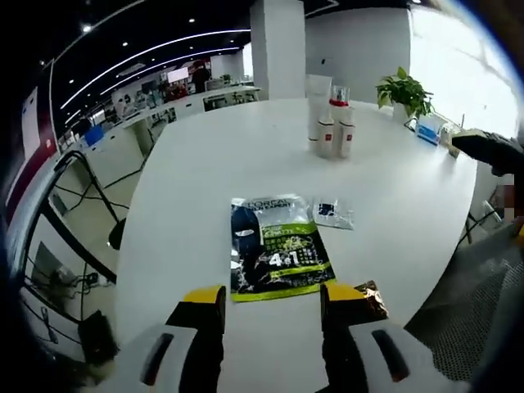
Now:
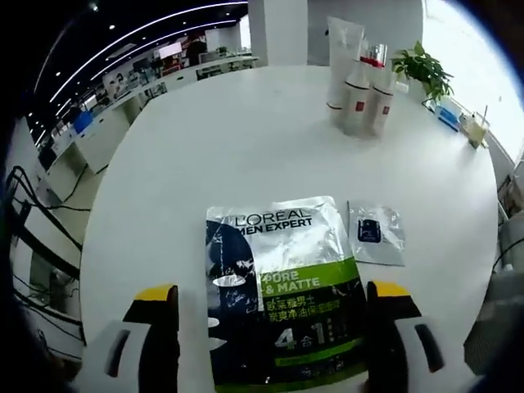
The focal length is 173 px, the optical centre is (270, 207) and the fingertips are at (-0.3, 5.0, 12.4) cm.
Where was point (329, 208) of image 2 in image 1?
[302, 198]
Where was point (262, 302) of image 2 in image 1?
[262, 240]
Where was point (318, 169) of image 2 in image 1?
[298, 179]
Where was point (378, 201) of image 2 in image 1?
[335, 195]
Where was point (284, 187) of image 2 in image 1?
[276, 188]
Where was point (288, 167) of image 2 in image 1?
[279, 178]
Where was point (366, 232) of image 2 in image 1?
[323, 210]
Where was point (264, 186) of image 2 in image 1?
[263, 188]
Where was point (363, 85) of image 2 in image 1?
[330, 122]
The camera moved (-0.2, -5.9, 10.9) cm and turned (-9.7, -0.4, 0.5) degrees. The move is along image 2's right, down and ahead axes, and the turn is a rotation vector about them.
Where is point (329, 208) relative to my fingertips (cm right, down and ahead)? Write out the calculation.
Match in image 1: (302, 198)
Lens distortion: small
Without the rotation = (302, 198) rotated by (9.7, 0.4, -0.5) degrees = (304, 168)
Shift in y = 168 - 208 = -40 px
Pixels from centre = 168 - 207 = -39 px
Depth = (focal length · move down - pixels from centre · move ahead) / shift = (173 · (-5.9) - (-39) · 10.9) / (-40) = (-1020.7 - (-425.1)) / (-40) = -595.6 / (-40) = 14.9 cm
Right of the camera ≈ 5.3 cm
Down from the camera ≈ 0.1 cm
Offset = (right, down, depth) - fingertips = (5.3, 0.1, 14.9) - (-0.3, 5.0, 12.4) = (5.6, -4.9, 2.5) cm
Would the fingertips close on that exact spot? no
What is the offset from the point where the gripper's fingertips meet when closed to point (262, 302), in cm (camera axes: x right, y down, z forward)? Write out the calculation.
Match in image 1: (262, 240)
Lens distortion: too large to triangulate
Depth ≈ 10.4 cm
Right of the camera ≈ -0.5 cm
Down from the camera ≈ 6.4 cm
Offset = (right, down, depth) - fingertips = (-0.5, 6.4, 10.4) - (-0.3, 5.0, 12.4) = (-0.2, 1.4, -2.0) cm
Would the fingertips close on that exact spot? maybe
